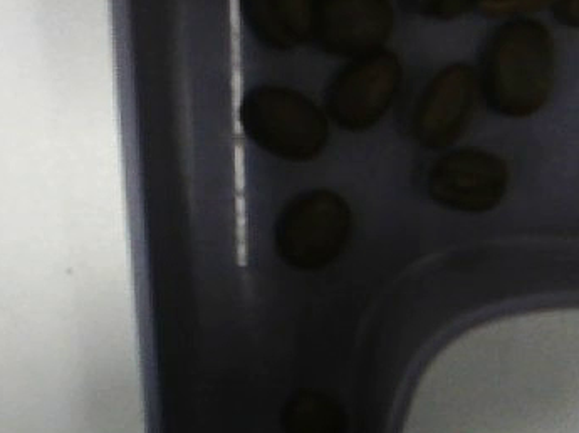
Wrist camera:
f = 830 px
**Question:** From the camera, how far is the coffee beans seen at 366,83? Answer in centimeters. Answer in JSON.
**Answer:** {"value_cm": 11.6}

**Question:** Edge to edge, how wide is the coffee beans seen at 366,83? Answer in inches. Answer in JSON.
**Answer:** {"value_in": 0.5}

